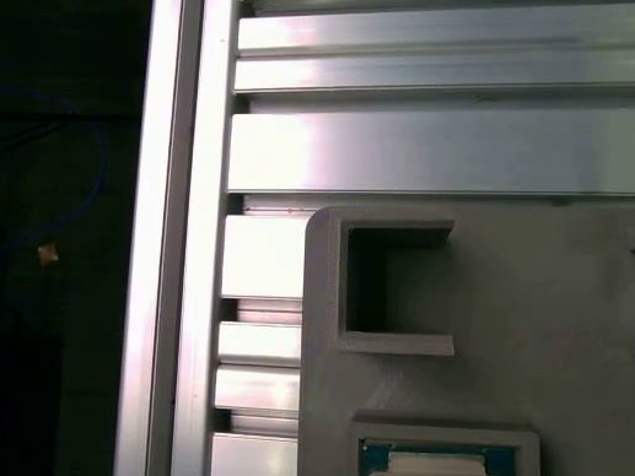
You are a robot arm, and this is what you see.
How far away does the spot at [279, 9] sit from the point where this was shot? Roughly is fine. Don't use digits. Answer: seven inches
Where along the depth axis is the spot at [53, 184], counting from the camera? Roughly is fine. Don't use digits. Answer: forty-one inches
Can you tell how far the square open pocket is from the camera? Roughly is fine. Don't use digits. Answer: six inches
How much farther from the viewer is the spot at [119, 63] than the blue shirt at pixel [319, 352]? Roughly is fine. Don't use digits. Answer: no blue shirt visible
